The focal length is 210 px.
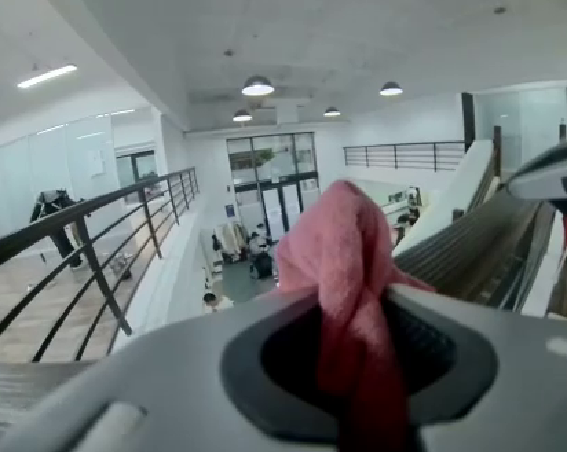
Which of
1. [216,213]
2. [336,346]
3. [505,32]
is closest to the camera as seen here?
[336,346]

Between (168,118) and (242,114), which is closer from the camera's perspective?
(168,118)

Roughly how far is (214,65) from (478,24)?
5847mm

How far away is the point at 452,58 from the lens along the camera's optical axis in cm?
245.3

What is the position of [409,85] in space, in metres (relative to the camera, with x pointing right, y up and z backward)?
(3.124, 3.646, -3.854)

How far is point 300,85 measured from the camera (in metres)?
5.66

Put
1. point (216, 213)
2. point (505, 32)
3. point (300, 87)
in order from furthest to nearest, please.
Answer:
point (216, 213)
point (300, 87)
point (505, 32)

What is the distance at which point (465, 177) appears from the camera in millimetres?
2401

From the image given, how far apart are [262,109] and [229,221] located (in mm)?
3977

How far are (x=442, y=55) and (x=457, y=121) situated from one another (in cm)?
166.9

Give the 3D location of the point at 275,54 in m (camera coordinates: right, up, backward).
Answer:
(-0.424, 3.859, -3.820)

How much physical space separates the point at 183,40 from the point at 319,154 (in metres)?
6.19

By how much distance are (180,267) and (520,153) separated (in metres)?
7.17

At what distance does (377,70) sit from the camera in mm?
4508

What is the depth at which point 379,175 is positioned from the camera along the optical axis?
637.9 cm

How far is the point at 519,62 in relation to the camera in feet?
4.31

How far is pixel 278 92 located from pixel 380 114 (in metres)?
3.53

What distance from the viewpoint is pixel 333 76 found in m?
4.96

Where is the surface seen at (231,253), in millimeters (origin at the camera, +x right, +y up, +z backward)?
(-1813, -976, -7578)

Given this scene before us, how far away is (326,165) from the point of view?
8.19 metres

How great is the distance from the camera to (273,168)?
7.78 metres

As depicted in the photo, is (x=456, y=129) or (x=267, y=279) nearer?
(x=456, y=129)

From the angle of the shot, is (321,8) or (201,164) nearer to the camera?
(321,8)
